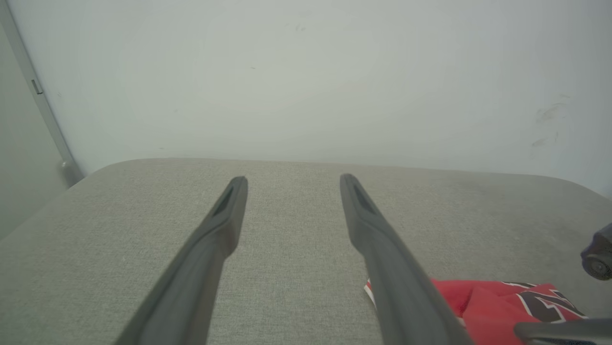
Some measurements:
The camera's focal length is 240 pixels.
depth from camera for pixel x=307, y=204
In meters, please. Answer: 0.362 meters
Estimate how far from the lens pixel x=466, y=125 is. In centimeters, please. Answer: 65.8 centimeters
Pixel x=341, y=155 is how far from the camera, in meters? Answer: 0.689 meters
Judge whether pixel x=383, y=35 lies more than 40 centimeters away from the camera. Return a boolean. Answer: True
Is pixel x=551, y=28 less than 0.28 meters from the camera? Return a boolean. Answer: False
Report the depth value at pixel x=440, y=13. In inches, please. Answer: 20.6 inches
